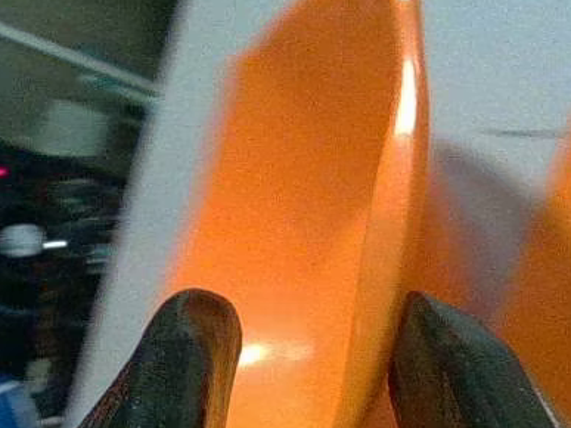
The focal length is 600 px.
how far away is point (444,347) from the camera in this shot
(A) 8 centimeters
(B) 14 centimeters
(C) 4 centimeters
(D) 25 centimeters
A
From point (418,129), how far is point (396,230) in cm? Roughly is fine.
2 centimeters
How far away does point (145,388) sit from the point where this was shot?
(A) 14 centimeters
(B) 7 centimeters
B
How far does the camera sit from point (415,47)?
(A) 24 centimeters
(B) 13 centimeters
B
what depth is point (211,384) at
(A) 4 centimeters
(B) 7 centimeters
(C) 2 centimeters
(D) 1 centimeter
B
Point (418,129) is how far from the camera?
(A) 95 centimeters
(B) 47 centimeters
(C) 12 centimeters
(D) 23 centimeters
C
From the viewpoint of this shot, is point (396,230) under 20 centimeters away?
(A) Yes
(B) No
A
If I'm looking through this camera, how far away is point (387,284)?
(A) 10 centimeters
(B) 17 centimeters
A
